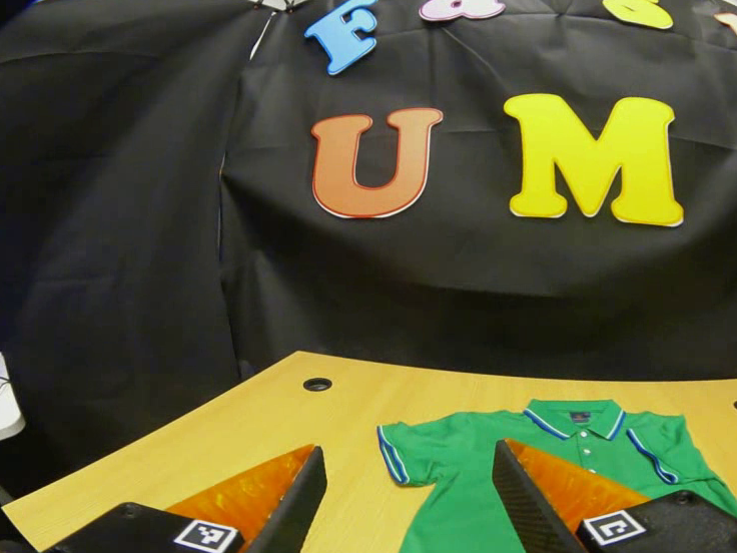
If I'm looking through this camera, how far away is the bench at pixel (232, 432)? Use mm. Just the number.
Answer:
411
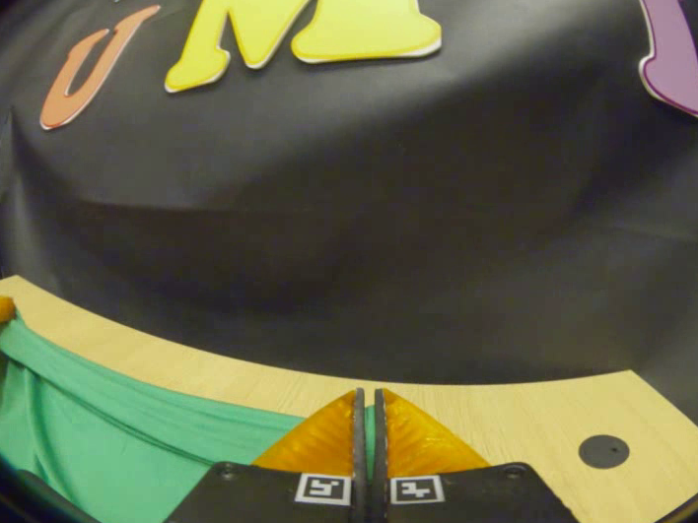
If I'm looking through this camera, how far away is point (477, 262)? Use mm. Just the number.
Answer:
277
